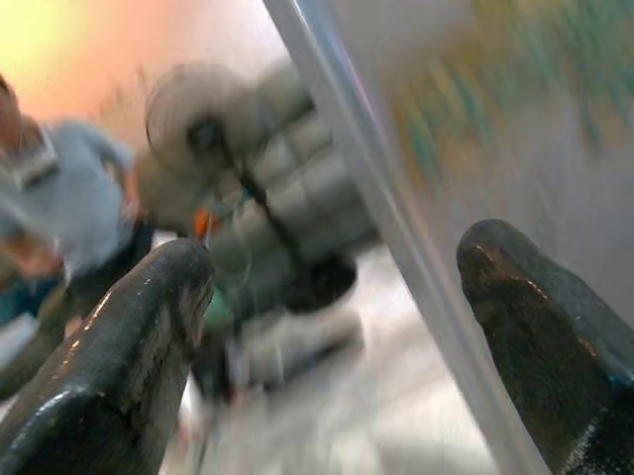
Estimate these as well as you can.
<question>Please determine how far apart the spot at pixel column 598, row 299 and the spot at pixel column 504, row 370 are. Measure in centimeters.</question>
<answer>2.5 centimeters.</answer>
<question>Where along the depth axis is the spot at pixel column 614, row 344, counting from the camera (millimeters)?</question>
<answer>58 millimeters.</answer>
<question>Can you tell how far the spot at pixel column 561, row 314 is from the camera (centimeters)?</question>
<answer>6.4 centimeters.</answer>
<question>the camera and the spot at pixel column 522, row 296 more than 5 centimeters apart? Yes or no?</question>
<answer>Yes.</answer>
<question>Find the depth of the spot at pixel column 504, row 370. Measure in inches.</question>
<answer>3.3 inches.</answer>
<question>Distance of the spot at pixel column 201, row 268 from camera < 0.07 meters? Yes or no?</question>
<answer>No.</answer>
